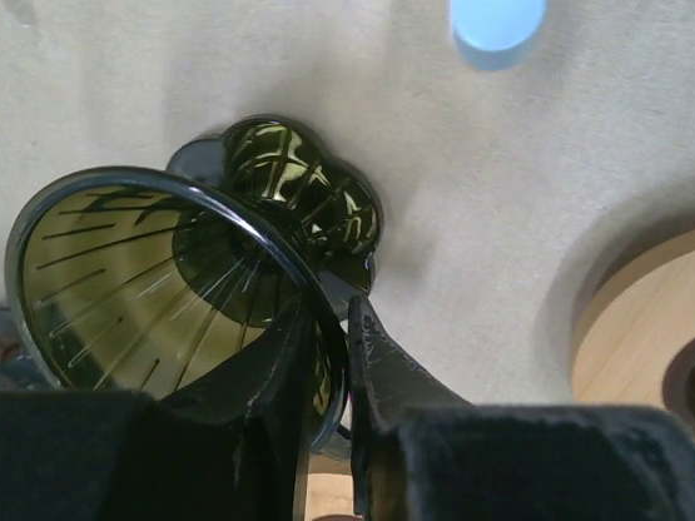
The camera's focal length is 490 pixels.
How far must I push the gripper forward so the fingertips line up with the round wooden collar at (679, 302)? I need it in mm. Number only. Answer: 5
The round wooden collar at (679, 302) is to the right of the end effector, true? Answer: yes
